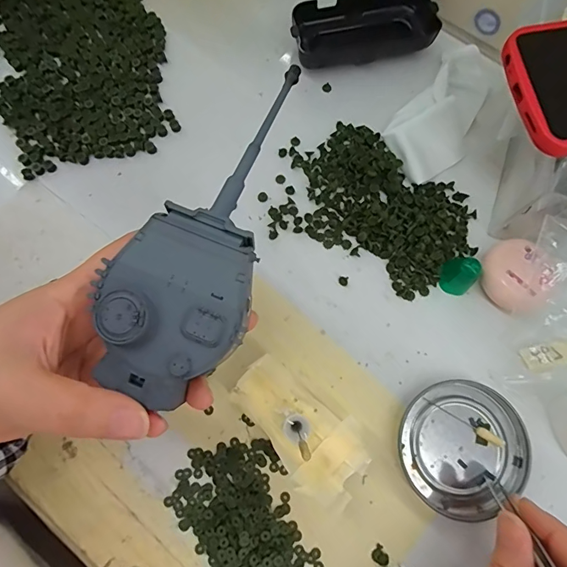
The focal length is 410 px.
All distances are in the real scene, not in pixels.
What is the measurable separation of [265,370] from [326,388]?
5.4 centimetres

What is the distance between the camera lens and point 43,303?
0.184 metres

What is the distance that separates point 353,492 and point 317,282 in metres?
0.135

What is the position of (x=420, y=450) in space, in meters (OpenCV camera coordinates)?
(0.086, 0.105, 0.262)

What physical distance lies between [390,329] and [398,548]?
0.429ft

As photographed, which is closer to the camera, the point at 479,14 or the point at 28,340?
the point at 28,340

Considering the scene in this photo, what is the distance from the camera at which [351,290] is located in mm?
287

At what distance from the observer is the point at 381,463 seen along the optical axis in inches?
10.22

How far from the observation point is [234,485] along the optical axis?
25.3 centimetres

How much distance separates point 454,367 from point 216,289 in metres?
0.178

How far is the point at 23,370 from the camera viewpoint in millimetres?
166

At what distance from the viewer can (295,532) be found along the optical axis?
0.250m

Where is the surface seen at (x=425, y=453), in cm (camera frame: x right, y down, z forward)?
(9.0, 10.7, 26.2)

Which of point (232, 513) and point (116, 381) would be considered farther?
point (232, 513)

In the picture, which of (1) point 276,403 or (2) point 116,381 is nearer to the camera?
(2) point 116,381

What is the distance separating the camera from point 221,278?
0.181 m

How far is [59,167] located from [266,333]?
197 millimetres

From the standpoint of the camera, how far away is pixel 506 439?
26.3 centimetres

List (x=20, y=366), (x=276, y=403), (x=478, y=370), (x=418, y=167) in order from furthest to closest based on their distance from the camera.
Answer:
(x=418, y=167) > (x=478, y=370) > (x=276, y=403) > (x=20, y=366)

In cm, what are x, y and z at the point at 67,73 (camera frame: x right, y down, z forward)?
(-16.7, -16.2, 31.7)

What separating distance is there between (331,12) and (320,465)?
329 mm

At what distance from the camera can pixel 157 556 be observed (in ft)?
0.811

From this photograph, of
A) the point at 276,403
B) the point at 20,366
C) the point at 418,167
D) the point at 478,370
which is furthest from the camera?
the point at 418,167
